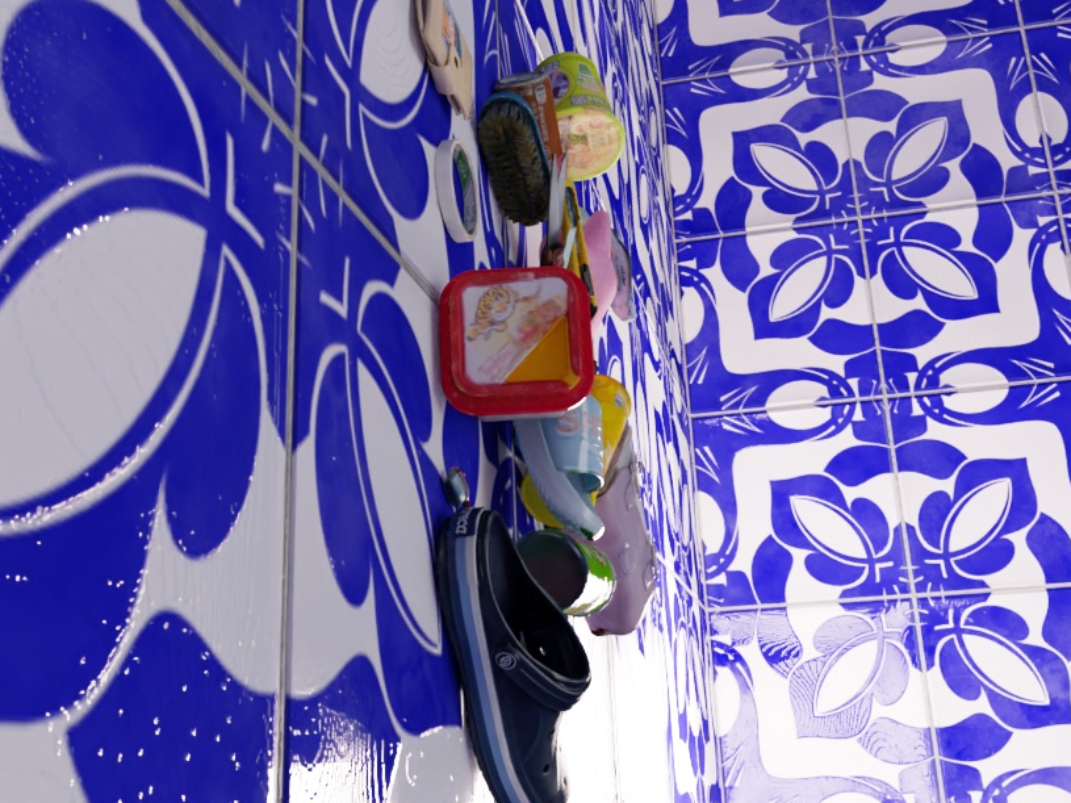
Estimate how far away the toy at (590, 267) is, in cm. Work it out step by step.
Opposite edges: (549, 220), (630, 317)
Real size ≈ 13.4 cm
Apparent size = √((630 − 549)² + (317 − 220)²) = 126 px
Focal length ≈ 1210 px
Depth = focal length × real size / apparent size = 1210 × 13.4 / 126 = 128.7 cm
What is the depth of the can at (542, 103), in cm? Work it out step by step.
Opposite edges: (497, 80), (557, 164)
Real size ≈ 10.6 cm
Apparent size = √((557 − 497)² + (164 − 80)²) = 103 px
Depth = focal length × real size / apparent size = 1210 × 10.6 / 103 = 124.5 cm
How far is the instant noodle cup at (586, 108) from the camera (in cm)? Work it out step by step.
Opposite edges: (565, 51), (602, 174)
Real size ≈ 14.8 cm
Apparent size = √((602 − 565)² + (174 − 51)²) = 128 px
Depth = focal length × real size / apparent size = 1210 × 14.8 / 128 = 139.9 cm
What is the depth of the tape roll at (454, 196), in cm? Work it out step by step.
Opposite edges: (452, 137), (463, 243)
Real size ≈ 8.8 cm
Apparent size = √((463 − 452)² + (243 − 137)²) = 107 px
Depth = focal length × real size / apparent size = 1210 × 8.8 / 107 = 99.5 cm
